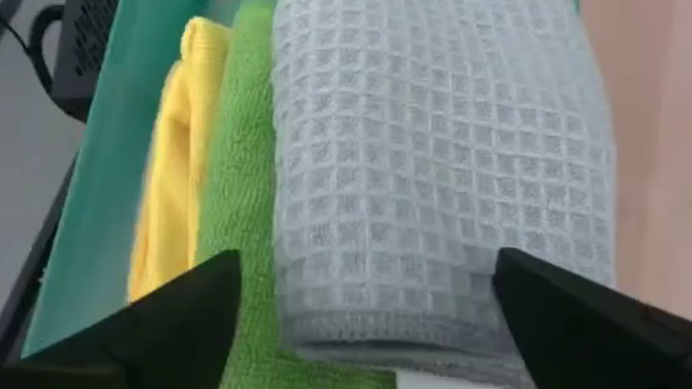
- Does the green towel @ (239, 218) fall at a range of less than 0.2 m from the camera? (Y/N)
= Y
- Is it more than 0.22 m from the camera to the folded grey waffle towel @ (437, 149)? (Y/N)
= N
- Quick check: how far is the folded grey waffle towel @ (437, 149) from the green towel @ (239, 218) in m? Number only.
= 0.059
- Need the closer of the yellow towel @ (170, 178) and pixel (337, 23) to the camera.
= pixel (337, 23)
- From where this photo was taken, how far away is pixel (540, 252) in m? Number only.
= 0.125
